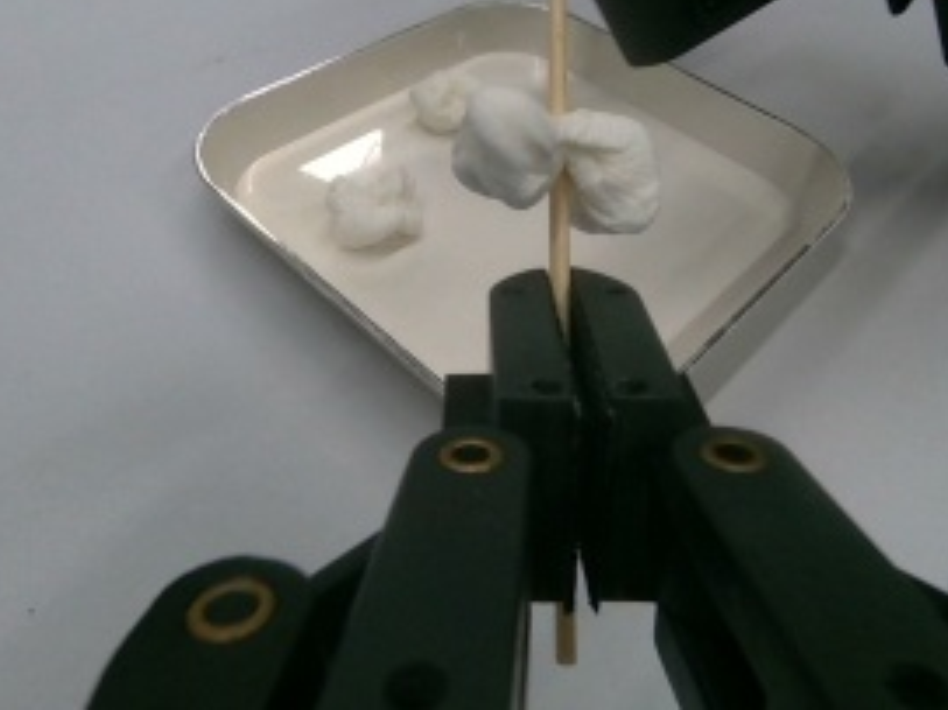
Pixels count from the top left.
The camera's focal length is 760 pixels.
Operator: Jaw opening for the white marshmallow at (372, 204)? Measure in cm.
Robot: A gripper closing on the white marshmallow at (372, 204) needs an opening of about 2.4cm.
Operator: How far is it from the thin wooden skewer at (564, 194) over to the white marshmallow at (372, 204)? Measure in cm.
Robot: As the crow flies, the thin wooden skewer at (564, 194) to the white marshmallow at (372, 204) is 10.4cm.
